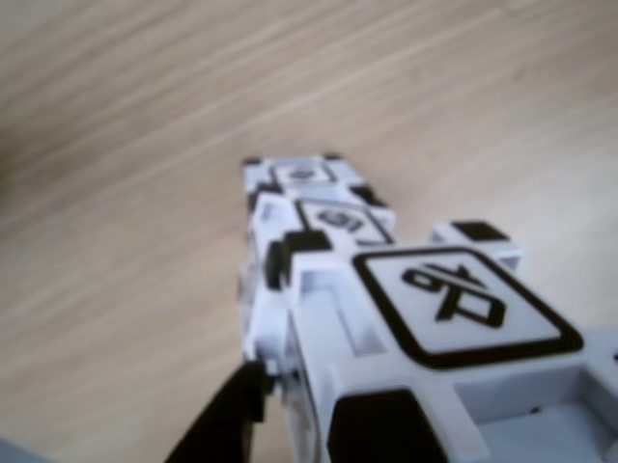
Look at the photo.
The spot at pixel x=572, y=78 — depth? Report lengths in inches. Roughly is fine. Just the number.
5
